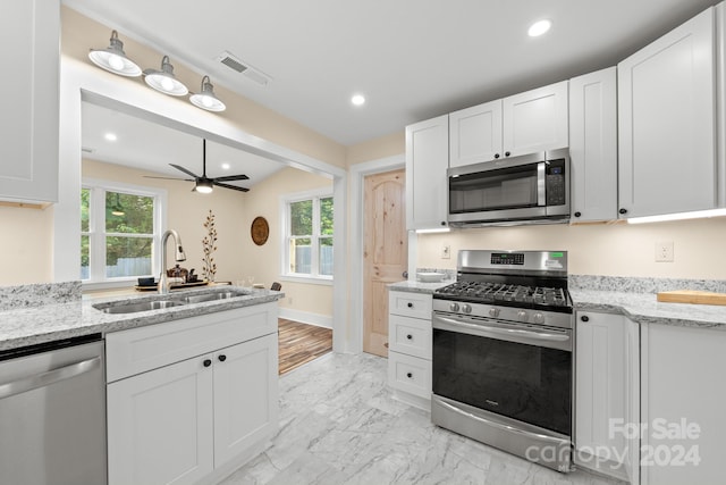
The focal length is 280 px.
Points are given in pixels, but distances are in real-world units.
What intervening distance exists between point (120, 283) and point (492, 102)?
226 inches

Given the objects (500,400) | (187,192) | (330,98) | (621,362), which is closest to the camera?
(621,362)

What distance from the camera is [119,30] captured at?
1.74m

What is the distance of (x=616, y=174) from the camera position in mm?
1842

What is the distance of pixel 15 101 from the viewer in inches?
45.6

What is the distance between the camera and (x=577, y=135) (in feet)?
6.41

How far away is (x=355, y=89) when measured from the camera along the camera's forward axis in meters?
2.39

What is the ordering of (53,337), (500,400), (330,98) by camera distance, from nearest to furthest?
(53,337)
(500,400)
(330,98)

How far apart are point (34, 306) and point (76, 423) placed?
30.5 inches

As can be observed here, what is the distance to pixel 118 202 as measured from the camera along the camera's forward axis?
4.62m

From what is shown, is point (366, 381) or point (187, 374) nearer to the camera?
point (187, 374)

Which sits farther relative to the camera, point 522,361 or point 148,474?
point 522,361

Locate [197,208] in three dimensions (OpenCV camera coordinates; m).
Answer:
(-3.18, -0.65, 5.38)

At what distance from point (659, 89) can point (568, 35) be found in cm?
60

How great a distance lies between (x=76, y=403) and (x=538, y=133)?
2.99 meters

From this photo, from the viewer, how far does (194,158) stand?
4578 millimetres

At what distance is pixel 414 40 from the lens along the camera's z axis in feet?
5.96

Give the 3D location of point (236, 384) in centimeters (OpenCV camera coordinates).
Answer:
(-74, 83, 163)

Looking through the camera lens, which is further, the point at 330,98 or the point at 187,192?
the point at 187,192

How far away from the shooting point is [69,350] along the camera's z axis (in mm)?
1062

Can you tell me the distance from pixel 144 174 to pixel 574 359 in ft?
20.3

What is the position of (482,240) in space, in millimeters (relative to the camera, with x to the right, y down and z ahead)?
(1117, -21, 2611)

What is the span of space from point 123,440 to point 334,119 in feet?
9.26
